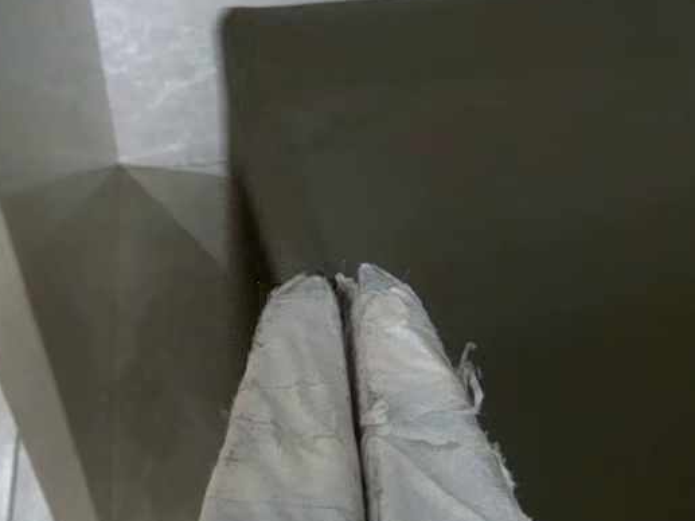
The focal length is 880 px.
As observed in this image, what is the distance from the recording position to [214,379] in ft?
3.256

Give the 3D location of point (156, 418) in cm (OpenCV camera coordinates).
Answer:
(-21.0, 17.5, 94.5)

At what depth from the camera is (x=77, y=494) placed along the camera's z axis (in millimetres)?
753

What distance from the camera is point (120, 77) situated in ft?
4.741

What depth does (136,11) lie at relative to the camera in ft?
5.231

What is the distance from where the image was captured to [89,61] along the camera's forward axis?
3.335ft

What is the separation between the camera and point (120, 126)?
1.344 m

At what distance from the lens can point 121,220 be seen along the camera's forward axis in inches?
46.68

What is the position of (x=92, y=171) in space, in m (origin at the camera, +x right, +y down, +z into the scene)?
(-0.280, -0.099, 0.954)

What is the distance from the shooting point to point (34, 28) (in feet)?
2.238

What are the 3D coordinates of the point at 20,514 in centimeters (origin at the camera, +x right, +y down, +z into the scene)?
(-33.2, 26.0, 84.6)

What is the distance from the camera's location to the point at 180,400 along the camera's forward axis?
3.169 ft
